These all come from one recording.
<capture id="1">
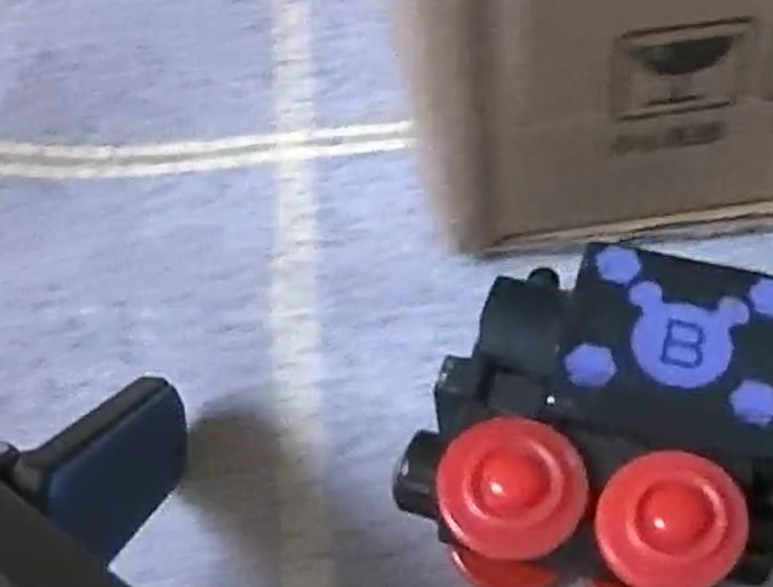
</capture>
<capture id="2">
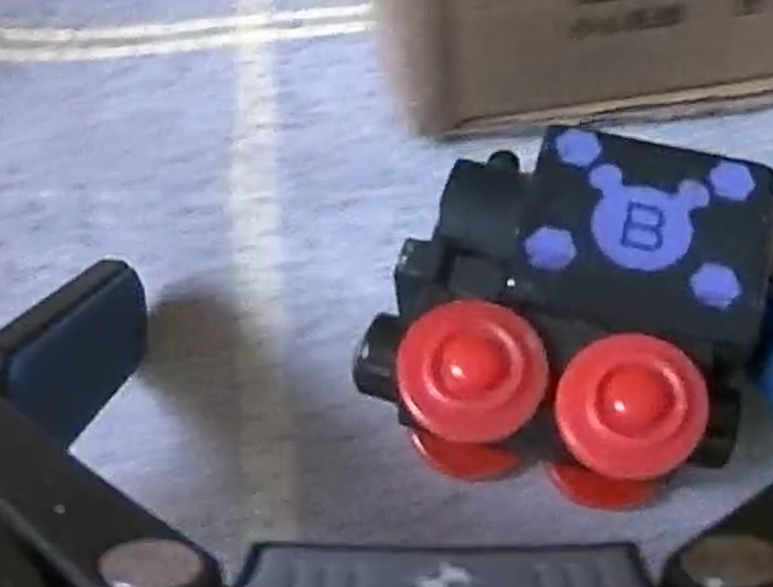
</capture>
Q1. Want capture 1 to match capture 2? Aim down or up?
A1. down

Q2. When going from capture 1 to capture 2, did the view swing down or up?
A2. down

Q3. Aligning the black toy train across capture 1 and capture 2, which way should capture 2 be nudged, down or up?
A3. down

